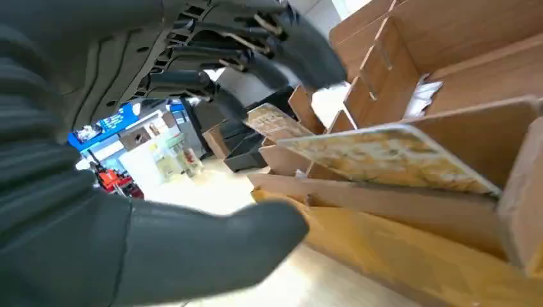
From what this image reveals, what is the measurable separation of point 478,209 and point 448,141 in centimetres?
3.5

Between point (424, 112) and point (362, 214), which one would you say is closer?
point (362, 214)

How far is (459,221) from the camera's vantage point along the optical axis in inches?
3.07

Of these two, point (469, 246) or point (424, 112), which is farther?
point (424, 112)

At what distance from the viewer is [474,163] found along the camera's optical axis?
9.6 cm

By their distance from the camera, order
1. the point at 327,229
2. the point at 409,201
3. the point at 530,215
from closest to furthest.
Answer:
the point at 530,215, the point at 409,201, the point at 327,229

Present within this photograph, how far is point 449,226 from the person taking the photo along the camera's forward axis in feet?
0.271

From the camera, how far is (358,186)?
112 millimetres

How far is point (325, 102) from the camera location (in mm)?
228

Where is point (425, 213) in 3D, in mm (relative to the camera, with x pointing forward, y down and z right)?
(88, 18, 47)

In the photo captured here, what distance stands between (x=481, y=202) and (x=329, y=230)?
99mm

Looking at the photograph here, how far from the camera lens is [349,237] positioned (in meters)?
0.145

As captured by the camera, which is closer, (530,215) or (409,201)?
(530,215)

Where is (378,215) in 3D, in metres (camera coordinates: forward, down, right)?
(0.111, 0.023, 0.040)

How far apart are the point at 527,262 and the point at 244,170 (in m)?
0.554

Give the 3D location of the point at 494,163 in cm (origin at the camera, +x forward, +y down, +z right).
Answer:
(9.1, 0.2, 7.2)

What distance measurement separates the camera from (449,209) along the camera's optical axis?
0.258 feet

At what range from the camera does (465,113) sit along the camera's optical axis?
0.088m

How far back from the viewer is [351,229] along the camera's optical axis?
0.447ft

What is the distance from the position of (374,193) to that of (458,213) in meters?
0.031

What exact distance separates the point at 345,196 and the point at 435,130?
0.149 ft

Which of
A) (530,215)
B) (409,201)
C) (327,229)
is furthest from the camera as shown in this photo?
(327,229)
